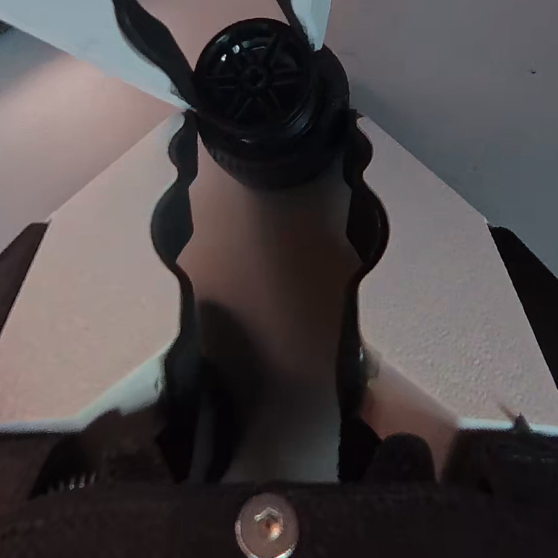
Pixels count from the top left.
> Between the black rubber tyre near <272, 161> and the point at <104, 413>, how far is it in meters? No need to be exact. Answer in a sentence.
distance from the point at <104, 413> to the black rubber tyre near <272, 161> is roughly 0.08 m
> Let me know the depth of the point at <104, 413>. [meters] No need to be exact. Answer in a sentence.
The scene depth at the point at <104, 413> is 0.07 m.
> Using depth, how far is the point at <106, 386> from the point at <103, 211> in meters? No need to be exact. Answer in a sentence.
The 3D distance between the point at <106, 386> and the point at <103, 211> comes to 0.04 m.
> How far does the camera sit from the point at <413, 190> in meters? No need to be exact. Answer in a sentence.
The z-distance from the camera to the point at <413, 190> is 0.10 m.
> How far into the scene is the black rubber tyre near <272, 161>, counting from the camera in meters? No need to be exact. Answer in a sentence.
Measured from the camera, the black rubber tyre near <272, 161> is 0.13 m away.
> How far into the scene is the point at <101, 207>, counting from the camera in meters? No need to be exact. Answer in a sentence.
Relative to the camera, the point at <101, 207> sits at a depth of 0.10 m.
